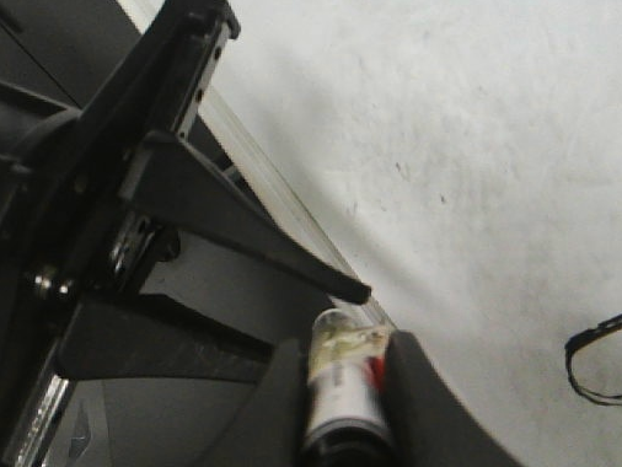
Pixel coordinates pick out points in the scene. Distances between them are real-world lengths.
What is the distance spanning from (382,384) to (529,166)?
13.4cm

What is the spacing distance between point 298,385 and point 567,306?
139 millimetres

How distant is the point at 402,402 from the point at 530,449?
0.538 feet

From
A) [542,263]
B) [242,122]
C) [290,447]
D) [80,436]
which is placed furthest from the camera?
[80,436]

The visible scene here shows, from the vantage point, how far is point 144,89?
17.5 cm

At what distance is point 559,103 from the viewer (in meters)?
0.189

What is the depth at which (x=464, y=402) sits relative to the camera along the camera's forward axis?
24.3 cm

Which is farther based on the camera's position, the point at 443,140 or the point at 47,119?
the point at 443,140

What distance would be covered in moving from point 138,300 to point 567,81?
148mm

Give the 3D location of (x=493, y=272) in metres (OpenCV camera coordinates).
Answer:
(0.068, 0.014, 0.221)

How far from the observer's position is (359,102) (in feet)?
0.859

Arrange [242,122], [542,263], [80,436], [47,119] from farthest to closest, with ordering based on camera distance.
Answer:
[80,436] → [242,122] → [542,263] → [47,119]

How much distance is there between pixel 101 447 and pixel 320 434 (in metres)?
0.481

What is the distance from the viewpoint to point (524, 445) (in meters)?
0.225

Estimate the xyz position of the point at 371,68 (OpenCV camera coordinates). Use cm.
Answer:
(2.6, -7.0, 25.3)

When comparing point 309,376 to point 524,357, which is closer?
point 309,376

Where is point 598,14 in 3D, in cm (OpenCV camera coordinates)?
(8.5, -6.5, 17.5)

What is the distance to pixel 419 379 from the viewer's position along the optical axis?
0.092 meters

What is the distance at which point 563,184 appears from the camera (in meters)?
0.193

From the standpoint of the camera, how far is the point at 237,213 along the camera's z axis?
16.3 centimetres

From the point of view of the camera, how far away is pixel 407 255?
0.833 feet

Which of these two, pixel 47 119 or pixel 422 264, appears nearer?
pixel 47 119

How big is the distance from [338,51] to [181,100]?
0.110 m
